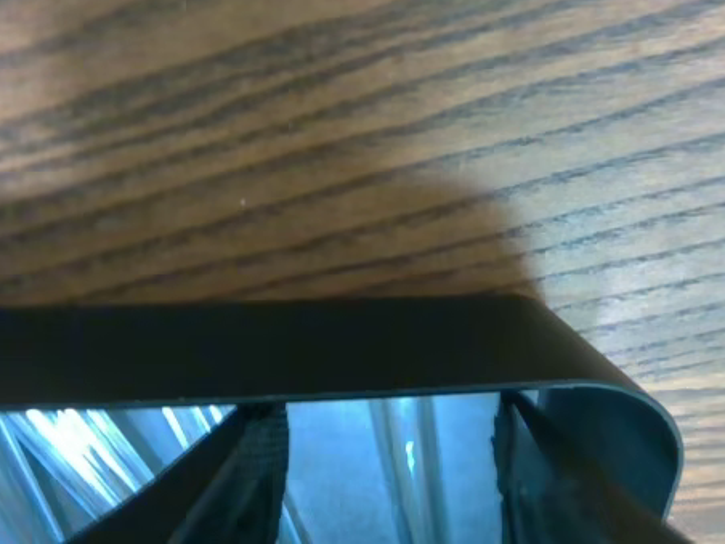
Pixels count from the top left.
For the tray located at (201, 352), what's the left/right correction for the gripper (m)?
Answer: 0.035 metres to the left, approximately.
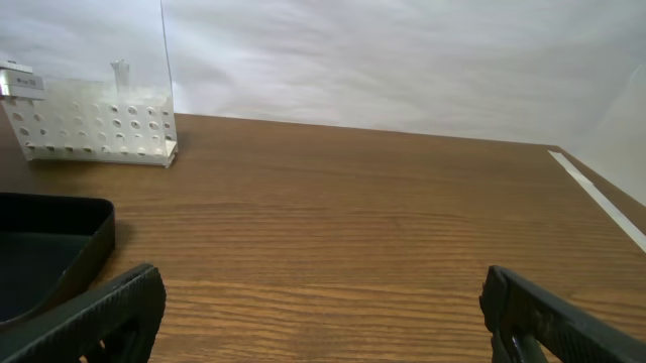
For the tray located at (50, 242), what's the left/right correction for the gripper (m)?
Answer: 0.271 metres to the left, approximately.
